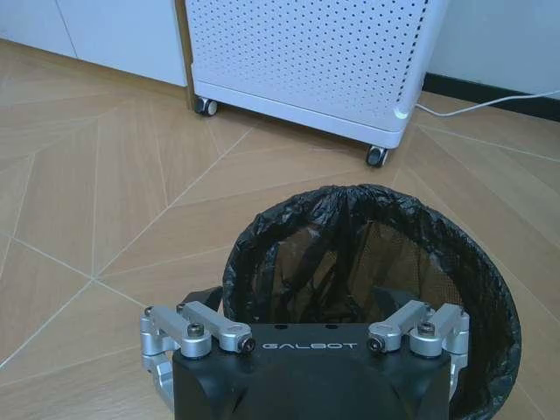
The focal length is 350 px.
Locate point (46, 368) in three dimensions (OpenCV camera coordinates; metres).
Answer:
(-0.327, 0.213, 0.477)

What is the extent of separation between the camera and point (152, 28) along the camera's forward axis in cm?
85.1

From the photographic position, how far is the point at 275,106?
2.778 ft

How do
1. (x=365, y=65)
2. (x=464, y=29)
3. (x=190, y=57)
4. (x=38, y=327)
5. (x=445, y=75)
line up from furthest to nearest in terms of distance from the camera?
(x=445, y=75) > (x=464, y=29) > (x=190, y=57) > (x=365, y=65) > (x=38, y=327)

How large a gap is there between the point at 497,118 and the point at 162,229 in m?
1.001

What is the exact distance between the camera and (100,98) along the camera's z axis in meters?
1.017

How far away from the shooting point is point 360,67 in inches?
27.49

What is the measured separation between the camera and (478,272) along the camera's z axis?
11.69 inches

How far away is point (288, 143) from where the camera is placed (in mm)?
889

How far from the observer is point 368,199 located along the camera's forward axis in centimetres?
34.8

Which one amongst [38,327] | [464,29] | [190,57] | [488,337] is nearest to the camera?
[488,337]

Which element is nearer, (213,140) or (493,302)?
(493,302)

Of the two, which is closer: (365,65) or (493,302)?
(493,302)

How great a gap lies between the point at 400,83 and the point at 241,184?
1.281 ft

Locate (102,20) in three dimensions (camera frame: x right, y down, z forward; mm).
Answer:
(-470, -516, 900)

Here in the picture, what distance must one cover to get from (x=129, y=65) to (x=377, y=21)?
2.276 ft

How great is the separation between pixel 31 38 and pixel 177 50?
575mm

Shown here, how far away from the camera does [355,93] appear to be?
73.8cm

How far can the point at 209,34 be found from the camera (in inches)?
31.66

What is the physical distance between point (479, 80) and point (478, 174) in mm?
407

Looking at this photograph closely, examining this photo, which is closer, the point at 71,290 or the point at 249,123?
the point at 71,290

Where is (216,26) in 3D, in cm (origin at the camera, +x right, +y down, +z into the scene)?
(-14.8, -43.4, 78.3)

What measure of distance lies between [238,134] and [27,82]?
729 millimetres
